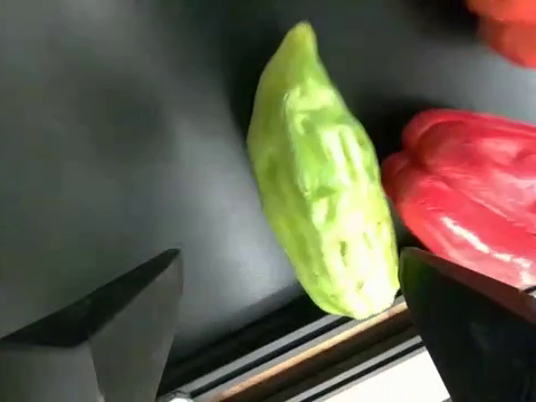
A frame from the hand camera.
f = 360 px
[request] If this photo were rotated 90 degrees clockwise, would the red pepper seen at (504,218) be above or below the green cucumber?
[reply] below
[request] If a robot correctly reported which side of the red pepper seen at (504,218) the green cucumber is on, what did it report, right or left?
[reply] left
